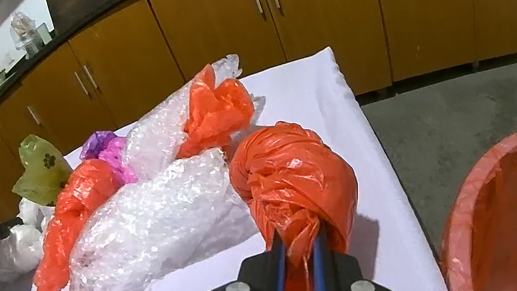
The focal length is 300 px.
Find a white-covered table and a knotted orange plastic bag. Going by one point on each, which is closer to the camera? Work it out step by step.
White-covered table: at (339, 94), depth ≈ 30.8 cm
Knotted orange plastic bag: at (298, 177), depth ≈ 11.6 cm
Comparison: 11.6 < 30.8
Closer to the camera: knotted orange plastic bag
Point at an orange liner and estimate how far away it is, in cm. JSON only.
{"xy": [486, 182], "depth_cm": 19.1}
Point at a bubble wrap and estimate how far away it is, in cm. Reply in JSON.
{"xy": [154, 221], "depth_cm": 19.4}
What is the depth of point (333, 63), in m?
0.367
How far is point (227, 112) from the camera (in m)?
0.250
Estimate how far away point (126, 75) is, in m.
0.975
